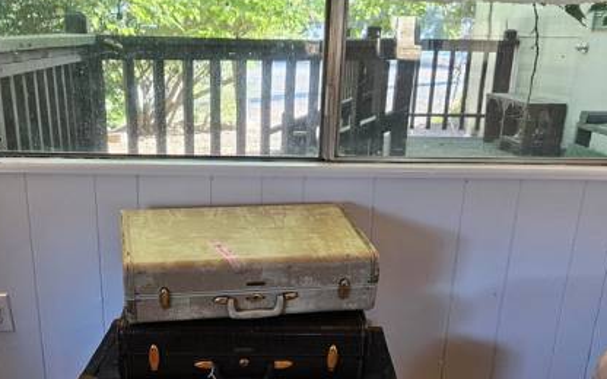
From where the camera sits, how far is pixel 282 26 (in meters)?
1.58

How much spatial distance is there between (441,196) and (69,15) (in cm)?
106

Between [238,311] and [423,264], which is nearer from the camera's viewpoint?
[238,311]

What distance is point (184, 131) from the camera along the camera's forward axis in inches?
64.0

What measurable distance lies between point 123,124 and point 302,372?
794mm

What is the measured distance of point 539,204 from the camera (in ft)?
5.57

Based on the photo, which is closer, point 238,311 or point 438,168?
point 238,311

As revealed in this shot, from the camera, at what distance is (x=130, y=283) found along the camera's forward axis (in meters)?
1.23

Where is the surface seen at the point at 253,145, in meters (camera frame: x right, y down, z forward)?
(-0.14, -0.12, 1.65)

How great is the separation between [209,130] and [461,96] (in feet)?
2.21

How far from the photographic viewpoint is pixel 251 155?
1.66 metres

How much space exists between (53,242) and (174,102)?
1.63 ft

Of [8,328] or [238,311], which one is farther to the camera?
[8,328]

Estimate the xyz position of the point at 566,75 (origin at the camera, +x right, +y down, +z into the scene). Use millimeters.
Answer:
(685, -293, 1687)

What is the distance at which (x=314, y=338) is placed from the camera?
131 cm

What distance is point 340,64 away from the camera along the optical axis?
160 centimetres

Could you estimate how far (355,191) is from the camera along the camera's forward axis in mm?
1641

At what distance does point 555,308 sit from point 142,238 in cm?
120

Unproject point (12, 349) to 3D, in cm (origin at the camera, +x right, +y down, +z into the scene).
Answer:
(-84, 46, 167)

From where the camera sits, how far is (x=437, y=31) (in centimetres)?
163

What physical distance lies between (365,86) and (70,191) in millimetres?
815
